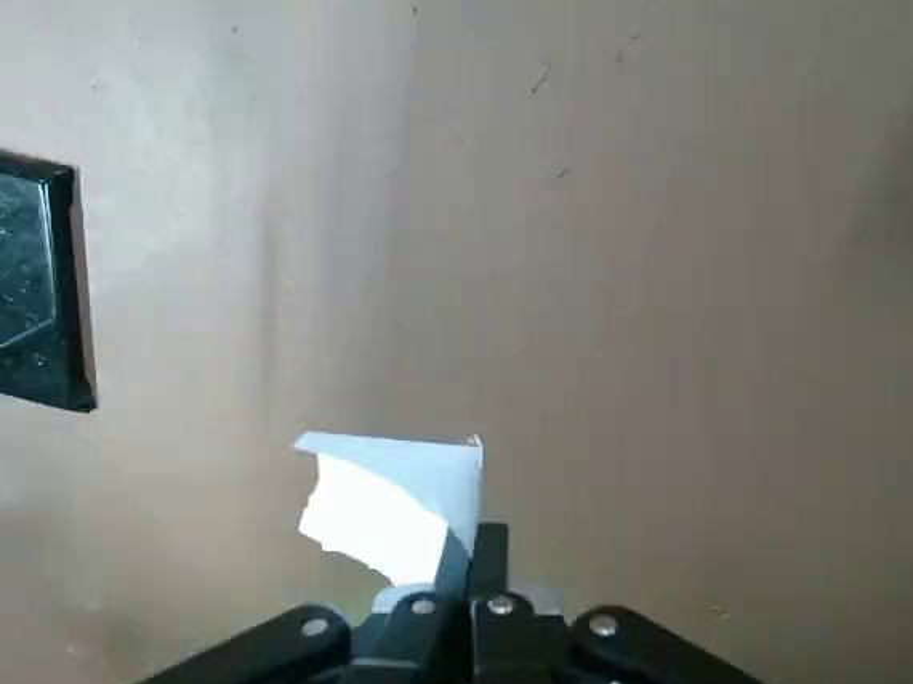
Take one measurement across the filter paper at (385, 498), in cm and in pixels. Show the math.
Real size ≈ 3.6 cm
Endpoints: (382, 573), (389, 439)
Apparent size = √((389 - 382)² + (573 - 439)²) = 134 px
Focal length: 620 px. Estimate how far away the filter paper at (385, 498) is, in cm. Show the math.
Depth = focal length · real size / apparent size = 620 · 3.6 / 134 = 16.7 cm
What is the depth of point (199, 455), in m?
0.534
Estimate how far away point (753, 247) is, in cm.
40.7
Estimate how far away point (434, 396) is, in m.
0.482
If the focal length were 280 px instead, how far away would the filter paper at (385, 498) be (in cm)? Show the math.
Depth = focal length · real size / apparent size = 280 · 3.6 / 134 = 7.5 cm
